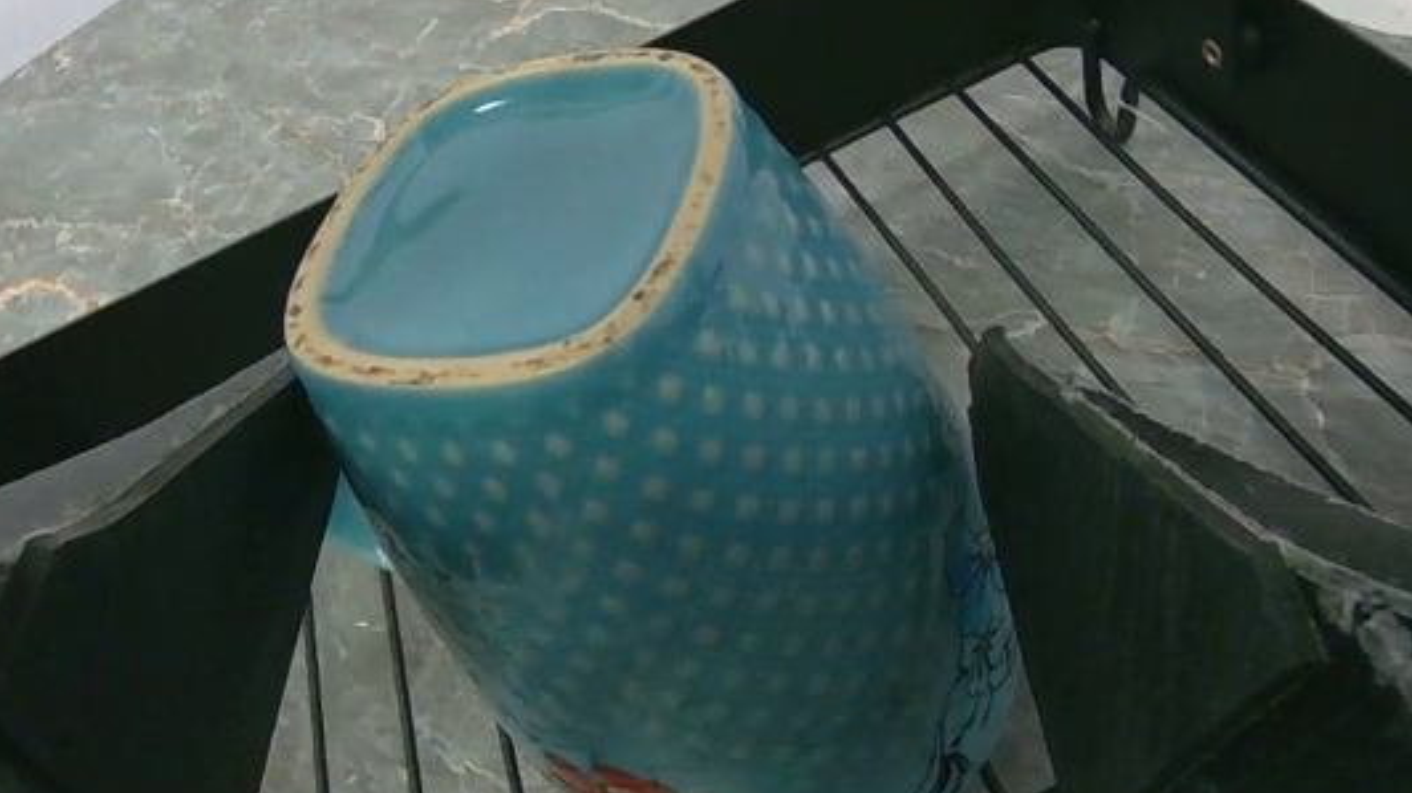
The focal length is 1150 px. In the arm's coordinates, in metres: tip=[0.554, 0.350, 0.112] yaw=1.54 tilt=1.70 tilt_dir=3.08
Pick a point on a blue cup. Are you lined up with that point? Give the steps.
Blue cup: pixel (662, 468)
Where the gripper would land, going straight down: (653, 361)
Gap right in the image: about 0.008 m
Gap up in the image: about -0.035 m
Image right, in the arm's axes = (cos(yaw), sin(yaw)) = (cos(1.54), sin(1.54)) = (0.031, 1.000)
Image up, in the arm's axes = (-sin(yaw), cos(yaw)) = (-1.000, 0.031)
Move = gap right * image right + gap up * image up = 0.008 * (0.031, 1.000) + (-0.035) * (-1.000, 0.031) = (0.035, 0.007) m
Goal = tip + move = (0.554, 0.350) + (0.035, 0.007) = (0.589, 0.357) m
Length of the move = sqrt(0.035^2 + 0.007^2) = 0.036 m
Lined up (within 0.02 m)? 0.036 >= 0.02, so no
